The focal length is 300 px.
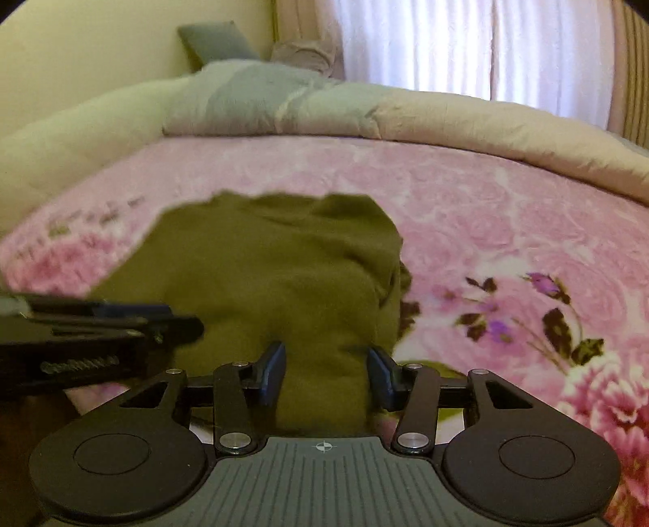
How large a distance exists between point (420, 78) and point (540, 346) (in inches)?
67.88

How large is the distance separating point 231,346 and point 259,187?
0.345m

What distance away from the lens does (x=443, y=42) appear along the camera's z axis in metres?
1.170

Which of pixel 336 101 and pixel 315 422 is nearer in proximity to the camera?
pixel 315 422

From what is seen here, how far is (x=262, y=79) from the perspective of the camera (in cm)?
83.1

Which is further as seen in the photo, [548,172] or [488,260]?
[548,172]

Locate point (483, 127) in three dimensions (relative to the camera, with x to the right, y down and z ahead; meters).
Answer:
(0.348, -0.342, 0.541)

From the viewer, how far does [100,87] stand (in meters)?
0.734

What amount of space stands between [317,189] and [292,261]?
253 millimetres

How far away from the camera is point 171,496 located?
38mm

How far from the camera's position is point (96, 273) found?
278 millimetres

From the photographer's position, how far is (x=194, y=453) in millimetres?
51

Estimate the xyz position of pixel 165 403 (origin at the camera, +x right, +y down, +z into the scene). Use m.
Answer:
(-0.042, 0.032, 0.067)

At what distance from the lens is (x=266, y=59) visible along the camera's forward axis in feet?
4.830

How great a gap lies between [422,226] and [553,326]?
17.8 cm

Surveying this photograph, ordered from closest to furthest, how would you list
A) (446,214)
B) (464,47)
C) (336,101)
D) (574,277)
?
1. (574,277)
2. (446,214)
3. (336,101)
4. (464,47)

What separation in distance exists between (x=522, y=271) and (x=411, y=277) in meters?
0.116

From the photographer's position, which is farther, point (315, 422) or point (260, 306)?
point (260, 306)

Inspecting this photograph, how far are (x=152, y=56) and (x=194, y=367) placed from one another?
1.427 m

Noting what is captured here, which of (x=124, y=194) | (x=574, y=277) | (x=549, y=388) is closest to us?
(x=549, y=388)

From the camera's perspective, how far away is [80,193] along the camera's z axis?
1.821ft

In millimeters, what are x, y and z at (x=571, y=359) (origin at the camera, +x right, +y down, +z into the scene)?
(177, 55, 160)

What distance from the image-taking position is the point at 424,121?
0.585m
